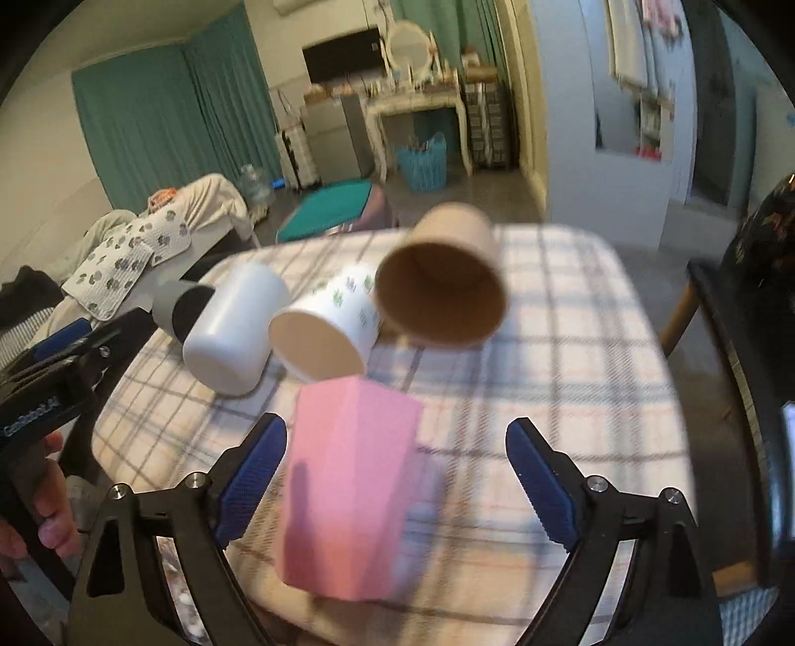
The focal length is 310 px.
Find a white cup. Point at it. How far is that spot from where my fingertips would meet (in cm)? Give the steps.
Where the fingertips would meet: at (400, 417), depth ≈ 12.9 cm
White cup: at (324, 335), depth ≈ 17.8 cm
Forward = object depth − fingertip depth = 17.8 − 12.9 = 4.9 cm
Right of the fingertips ≈ -4.4 cm
Down from the fingertips ≈ -3.5 cm
Distance = √(forward² + right² + down²) = √(4.9² + (-4.4)² + (-3.5)²) = 7.5 cm
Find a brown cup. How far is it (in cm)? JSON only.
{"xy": [440, 285], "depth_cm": 26.5}
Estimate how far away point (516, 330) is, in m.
0.218
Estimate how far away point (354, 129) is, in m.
2.174
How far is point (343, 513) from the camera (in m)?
0.098
